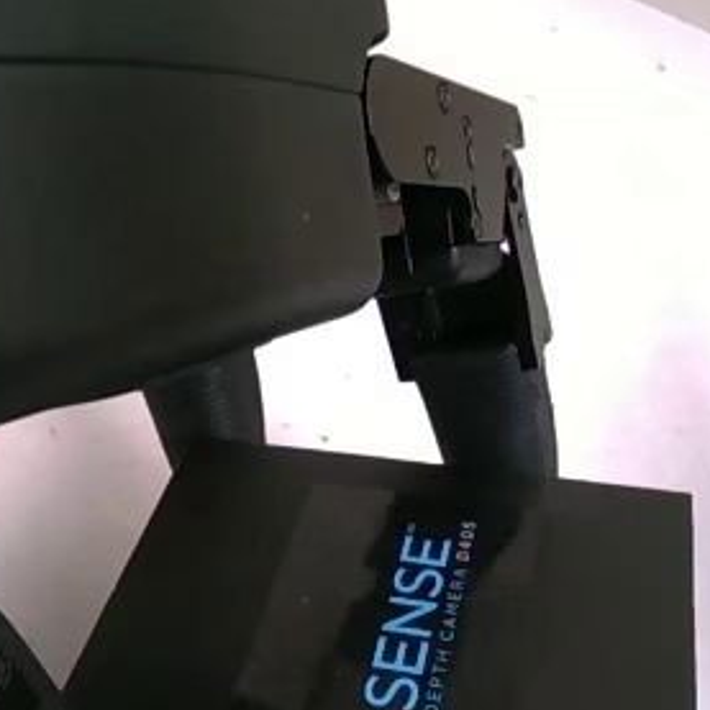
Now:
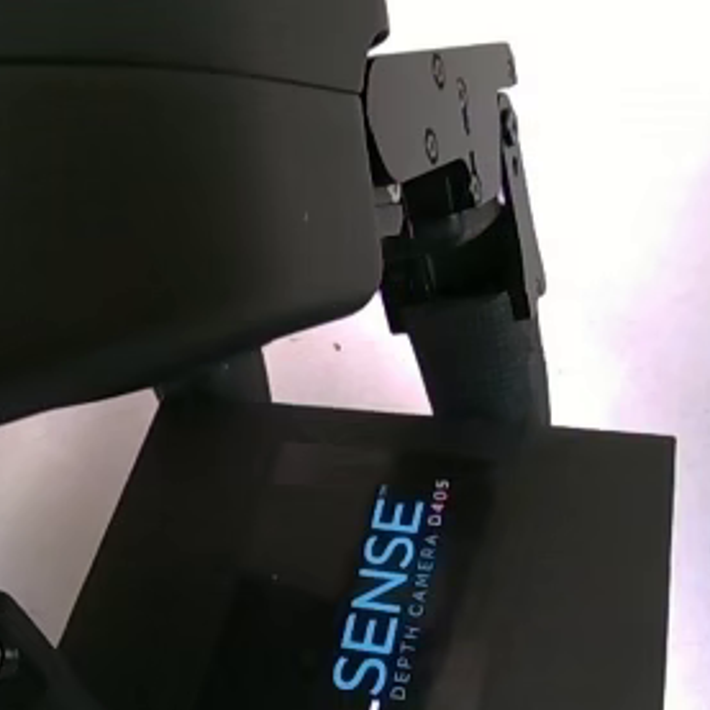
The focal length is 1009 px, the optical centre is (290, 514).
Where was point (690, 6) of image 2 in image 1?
[611, 217]
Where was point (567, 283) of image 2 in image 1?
hidden
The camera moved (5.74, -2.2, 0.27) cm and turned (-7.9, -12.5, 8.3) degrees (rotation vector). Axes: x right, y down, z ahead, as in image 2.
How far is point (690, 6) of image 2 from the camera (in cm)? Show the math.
Same point in image 1: (611, 217)
Lens distortion: small
With the camera's turn undone = (611, 217) rotated by (7.9, 12.5, -8.3) degrees = (837, -50)
Disparity in x = 837 - 690 = 147 px
Pixels from centre = 837 - 290 = 547 px
Depth = (focal length * move right - pixels from centre * move ahead) / disparity = (1009 * 5.74 - 547 * 0.27) / 147 = (5791.66 - 147.69) / 147 = 5643.97 / 147 = 38.4 cm
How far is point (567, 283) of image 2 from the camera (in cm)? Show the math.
Same point in image 1: hidden, so can't triangulate
Depth by eye ~ 31.5 cm
